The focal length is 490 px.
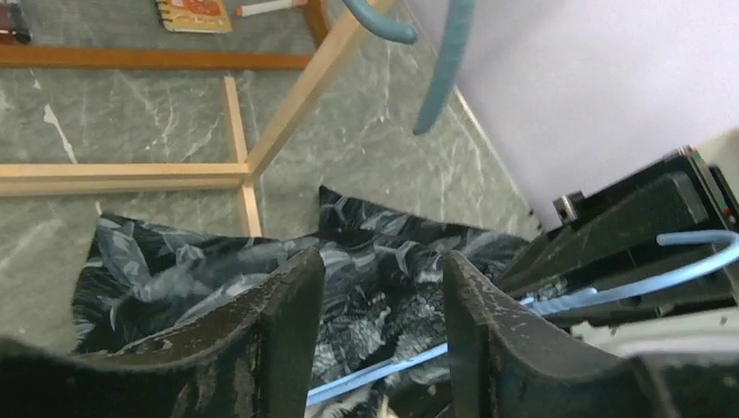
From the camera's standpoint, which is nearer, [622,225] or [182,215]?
[622,225]

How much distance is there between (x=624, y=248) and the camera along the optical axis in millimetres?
206

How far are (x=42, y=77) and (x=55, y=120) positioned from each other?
50 mm

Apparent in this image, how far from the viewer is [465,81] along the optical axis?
2.976 ft

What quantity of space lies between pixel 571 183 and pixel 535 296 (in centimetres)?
65.3

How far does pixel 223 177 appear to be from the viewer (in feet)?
1.76

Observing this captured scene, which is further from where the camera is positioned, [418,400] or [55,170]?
[418,400]

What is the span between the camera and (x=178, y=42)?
60.3cm

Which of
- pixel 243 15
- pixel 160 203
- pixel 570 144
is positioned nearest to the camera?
pixel 160 203

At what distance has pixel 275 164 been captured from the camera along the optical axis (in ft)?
2.02

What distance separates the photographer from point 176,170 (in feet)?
1.64

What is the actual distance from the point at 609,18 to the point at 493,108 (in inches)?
9.86

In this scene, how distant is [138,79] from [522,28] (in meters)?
0.59

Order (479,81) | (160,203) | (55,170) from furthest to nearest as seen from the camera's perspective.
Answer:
(479,81), (160,203), (55,170)

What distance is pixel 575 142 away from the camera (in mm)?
788

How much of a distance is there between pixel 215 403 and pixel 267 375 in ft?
0.09

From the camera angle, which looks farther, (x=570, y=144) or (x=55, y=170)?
(x=570, y=144)

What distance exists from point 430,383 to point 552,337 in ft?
1.83

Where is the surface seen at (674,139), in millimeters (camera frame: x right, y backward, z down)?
(448, -675, -102)

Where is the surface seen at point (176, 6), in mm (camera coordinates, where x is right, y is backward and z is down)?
(-233, -595, -246)

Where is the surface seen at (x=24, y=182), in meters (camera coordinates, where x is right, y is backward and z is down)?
(-0.301, -0.441, -0.024)

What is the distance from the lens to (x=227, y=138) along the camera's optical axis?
59.4cm

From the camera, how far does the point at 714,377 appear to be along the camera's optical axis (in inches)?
1.33
